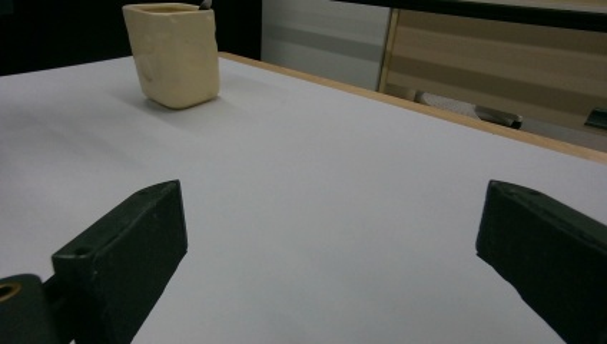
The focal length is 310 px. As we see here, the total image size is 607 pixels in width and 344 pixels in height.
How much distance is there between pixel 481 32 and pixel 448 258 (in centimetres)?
132.7

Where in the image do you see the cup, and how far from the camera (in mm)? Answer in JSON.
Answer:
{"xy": [171, 55], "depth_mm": 346}

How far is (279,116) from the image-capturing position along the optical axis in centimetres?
38.9

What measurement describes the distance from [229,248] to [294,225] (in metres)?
0.048

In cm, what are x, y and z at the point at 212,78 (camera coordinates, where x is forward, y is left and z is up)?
(40.1, 11.7, 12.1)

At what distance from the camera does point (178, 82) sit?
1.203 feet

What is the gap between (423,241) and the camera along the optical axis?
21.8 cm

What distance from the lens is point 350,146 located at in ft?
1.084

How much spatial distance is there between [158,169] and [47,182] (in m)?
0.085

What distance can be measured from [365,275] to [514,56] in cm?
136.2

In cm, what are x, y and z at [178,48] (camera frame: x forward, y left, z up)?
(34.7, 14.0, 13.9)

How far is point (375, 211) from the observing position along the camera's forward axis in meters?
0.244

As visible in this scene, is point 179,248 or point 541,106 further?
point 541,106

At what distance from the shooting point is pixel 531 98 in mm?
1224

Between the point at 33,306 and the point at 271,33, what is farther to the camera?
the point at 271,33

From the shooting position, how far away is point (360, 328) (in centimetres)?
16.3

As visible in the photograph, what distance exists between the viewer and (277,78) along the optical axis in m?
0.522

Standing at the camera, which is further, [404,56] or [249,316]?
[404,56]
